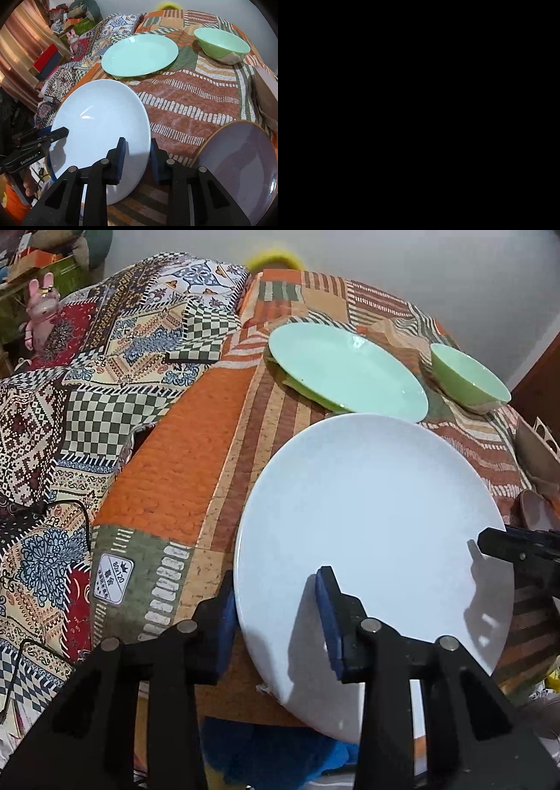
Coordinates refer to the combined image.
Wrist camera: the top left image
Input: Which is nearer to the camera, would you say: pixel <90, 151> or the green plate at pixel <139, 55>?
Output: pixel <90, 151>
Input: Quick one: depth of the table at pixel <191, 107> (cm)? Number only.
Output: 13
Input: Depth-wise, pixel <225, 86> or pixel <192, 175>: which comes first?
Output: pixel <192, 175>
